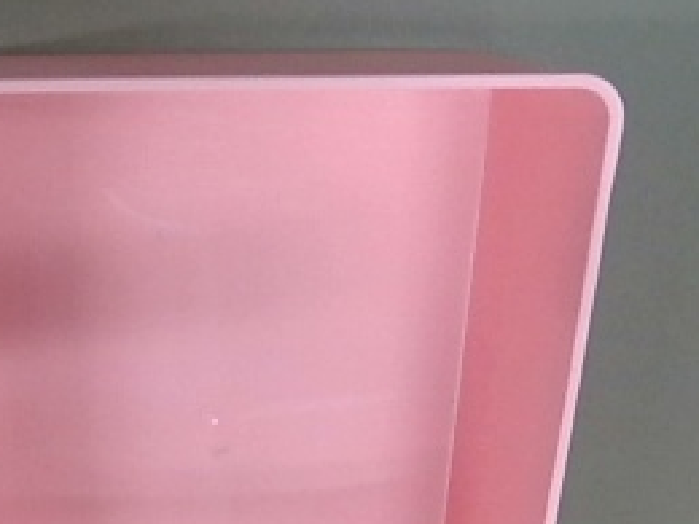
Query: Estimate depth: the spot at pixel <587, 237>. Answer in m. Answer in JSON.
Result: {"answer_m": 0.341}
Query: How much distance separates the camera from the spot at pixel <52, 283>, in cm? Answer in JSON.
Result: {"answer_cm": 41.7}
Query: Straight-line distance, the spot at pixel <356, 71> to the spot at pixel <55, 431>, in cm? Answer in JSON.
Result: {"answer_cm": 21.6}
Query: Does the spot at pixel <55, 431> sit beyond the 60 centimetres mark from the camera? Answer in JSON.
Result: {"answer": false}
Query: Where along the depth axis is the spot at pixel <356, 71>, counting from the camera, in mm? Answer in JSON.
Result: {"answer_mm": 328}
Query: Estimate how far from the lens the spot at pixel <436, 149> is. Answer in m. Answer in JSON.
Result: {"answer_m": 0.422}
